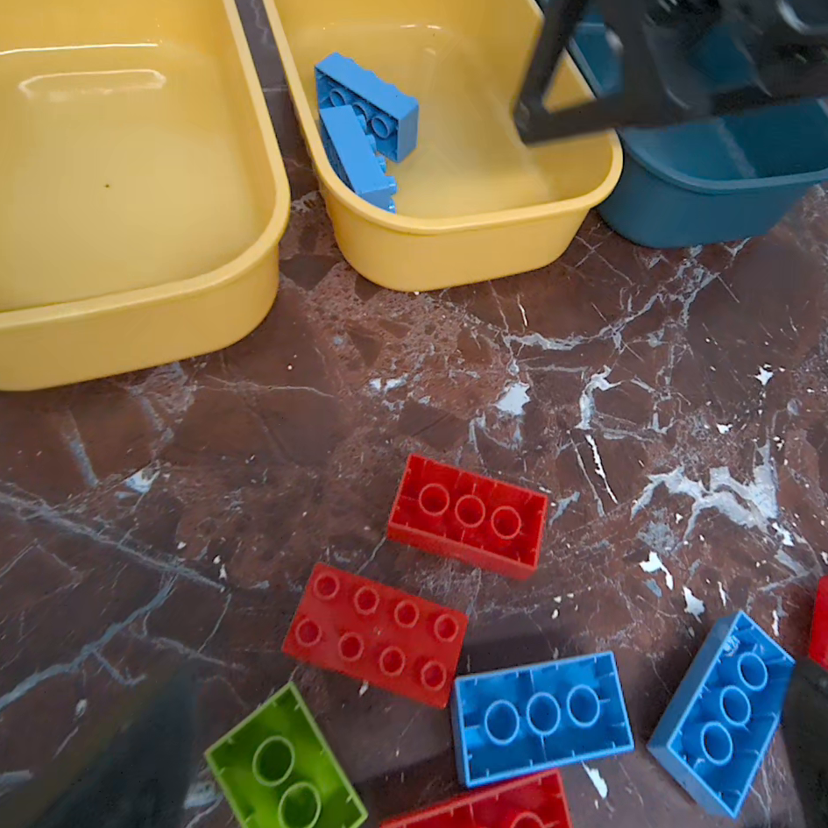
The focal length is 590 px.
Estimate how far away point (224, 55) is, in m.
0.346
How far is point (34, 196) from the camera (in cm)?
30.2
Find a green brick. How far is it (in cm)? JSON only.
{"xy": [278, 772], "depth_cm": 19.8}
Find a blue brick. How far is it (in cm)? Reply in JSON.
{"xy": [711, 743], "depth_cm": 23.5}
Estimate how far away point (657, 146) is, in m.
0.431
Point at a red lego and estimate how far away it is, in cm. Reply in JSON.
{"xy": [371, 633], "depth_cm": 22.5}
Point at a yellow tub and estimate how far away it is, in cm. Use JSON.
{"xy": [45, 221], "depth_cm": 29.6}
